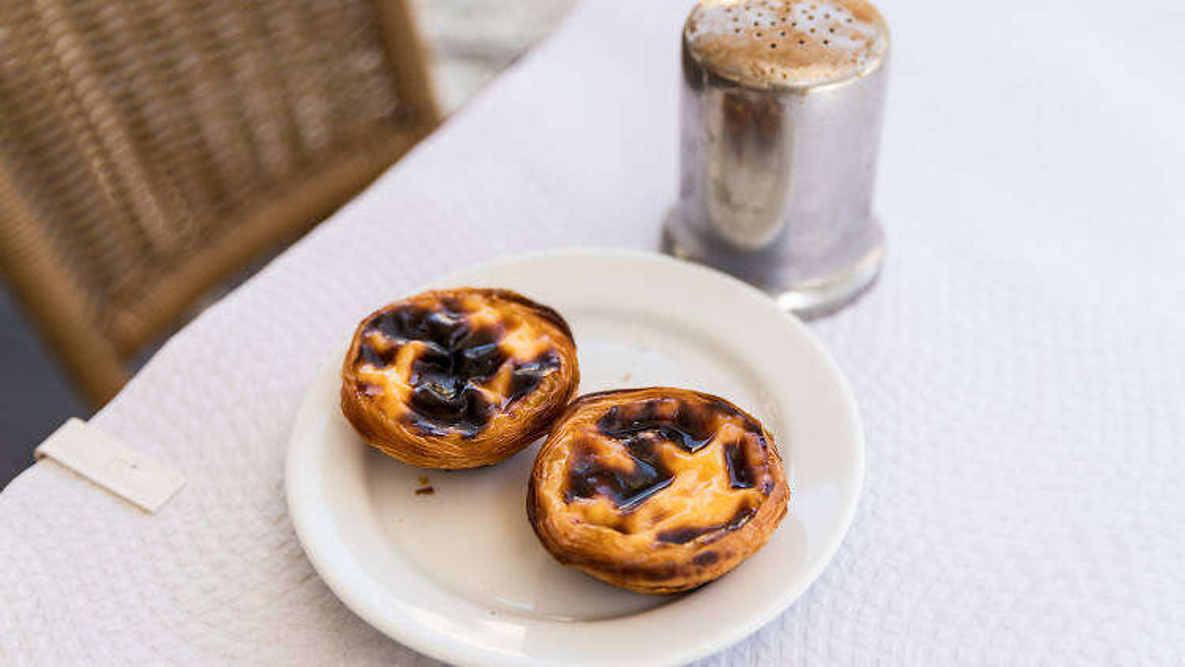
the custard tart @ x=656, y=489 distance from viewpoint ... 42.8 cm
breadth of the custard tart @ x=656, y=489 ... 7.1 cm
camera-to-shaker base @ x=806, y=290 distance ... 52.8 cm
